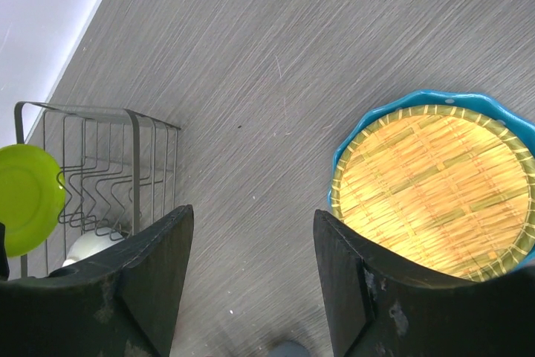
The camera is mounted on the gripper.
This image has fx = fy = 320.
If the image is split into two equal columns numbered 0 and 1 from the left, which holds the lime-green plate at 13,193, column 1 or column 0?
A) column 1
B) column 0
B
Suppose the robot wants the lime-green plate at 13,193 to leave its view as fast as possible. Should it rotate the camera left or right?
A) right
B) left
A
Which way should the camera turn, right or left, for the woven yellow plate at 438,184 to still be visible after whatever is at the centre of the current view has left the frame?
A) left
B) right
B
